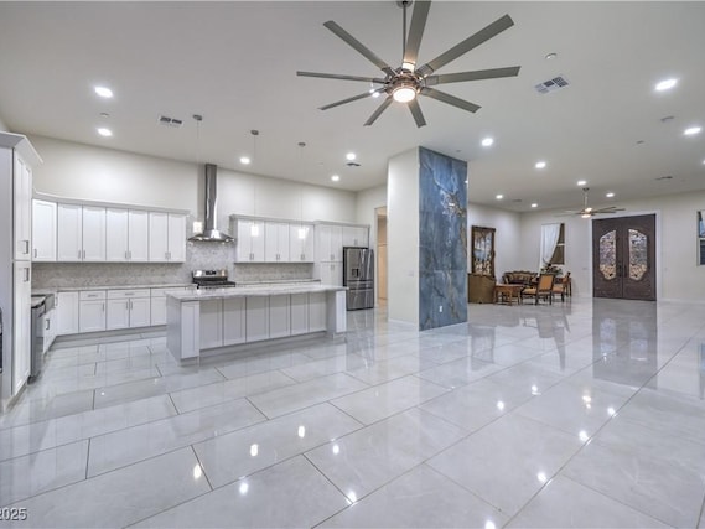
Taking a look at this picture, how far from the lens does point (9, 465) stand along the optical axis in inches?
82.4

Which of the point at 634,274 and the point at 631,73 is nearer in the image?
the point at 631,73

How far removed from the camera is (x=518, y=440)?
2387 millimetres

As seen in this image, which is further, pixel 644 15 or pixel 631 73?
pixel 631 73

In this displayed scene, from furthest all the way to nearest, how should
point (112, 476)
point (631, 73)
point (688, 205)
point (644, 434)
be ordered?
point (688, 205) → point (631, 73) → point (644, 434) → point (112, 476)

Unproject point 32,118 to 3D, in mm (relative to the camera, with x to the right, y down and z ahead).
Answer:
(-4707, -2151, 4910)

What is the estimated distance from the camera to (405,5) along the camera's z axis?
2.73m

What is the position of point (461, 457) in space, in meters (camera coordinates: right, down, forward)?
(0.72, 1.27, 2.18)

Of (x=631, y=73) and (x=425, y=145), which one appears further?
(x=425, y=145)

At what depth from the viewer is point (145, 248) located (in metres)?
6.20

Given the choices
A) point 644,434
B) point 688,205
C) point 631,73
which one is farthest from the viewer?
point 688,205

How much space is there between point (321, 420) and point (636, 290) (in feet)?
41.7

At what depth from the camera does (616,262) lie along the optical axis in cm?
1139

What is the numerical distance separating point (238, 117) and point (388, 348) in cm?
407

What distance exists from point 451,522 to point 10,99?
6.58 metres

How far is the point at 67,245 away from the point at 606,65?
791 centimetres

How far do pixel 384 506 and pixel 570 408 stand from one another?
82.0 inches

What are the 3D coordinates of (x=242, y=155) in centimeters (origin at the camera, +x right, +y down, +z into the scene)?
(-219, -216, 662)

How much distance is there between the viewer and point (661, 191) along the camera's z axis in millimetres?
9863

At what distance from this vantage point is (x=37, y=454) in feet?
7.28

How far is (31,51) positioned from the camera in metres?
3.38

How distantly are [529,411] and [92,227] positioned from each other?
6886mm

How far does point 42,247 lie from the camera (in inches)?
204
